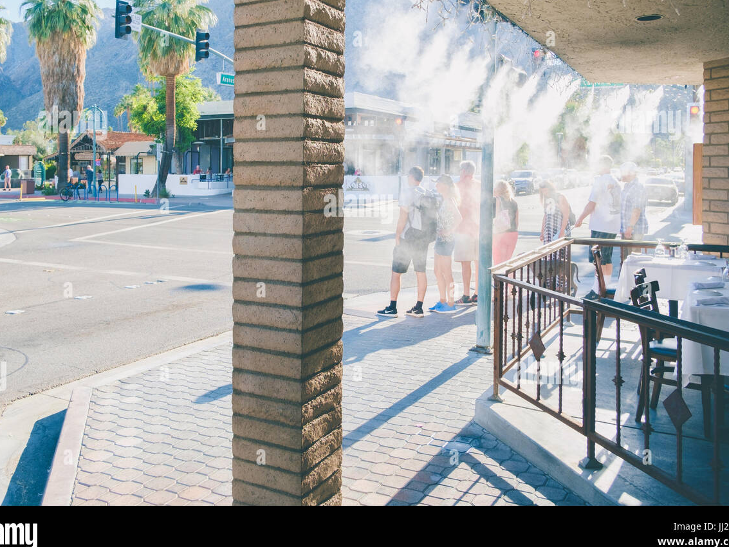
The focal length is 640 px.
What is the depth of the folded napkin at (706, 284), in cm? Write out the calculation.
Edge pixels: (691, 286), (725, 284)
Physical size: about 27.7 cm
Apparent size = sqrt((725 - 691)^2 + (286 - 284)^2) = 34 px
Depth = focal length * physical size / apparent size = 640 * 27.7 / 34 = 521.4 cm
